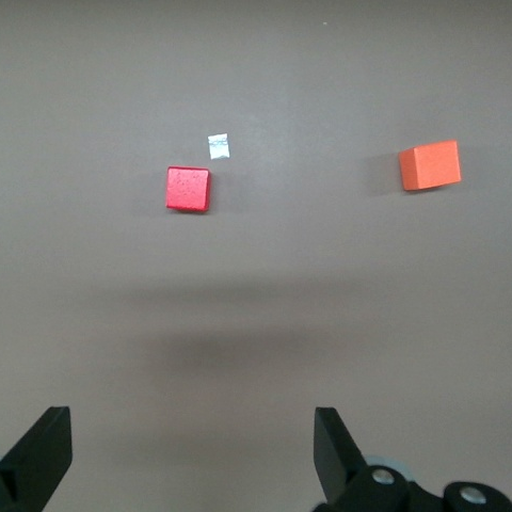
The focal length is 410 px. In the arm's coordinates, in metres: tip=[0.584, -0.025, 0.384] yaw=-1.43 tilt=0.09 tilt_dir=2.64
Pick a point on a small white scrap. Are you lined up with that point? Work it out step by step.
Small white scrap: pixel (218, 147)
Spot straight below the gripper: (227, 261)
Error right in the image ≈ -0.009 m
Error up in the image ≈ 0.147 m
Image right, in the arm's axes = (cos(yaw), sin(yaw)) = (cos(-1.43), sin(-1.43)) = (0.140, -0.990)
Image up, in the arm's axes = (-sin(yaw), cos(yaw)) = (0.990, 0.140)
Move = error right · image right + error up · image up = -0.009 · (0.140, -0.990) + 0.147 · (0.990, 0.140) = (0.144, 0.029) m
New position = tip + move = (0.584, -0.025) + (0.144, 0.029) = (0.728, 0.004) m
Distance to move = √(0.144² + 0.029²) = 0.147 m
Lined up (within 0.02 m)? 0.147 ≥ 0.02, so no
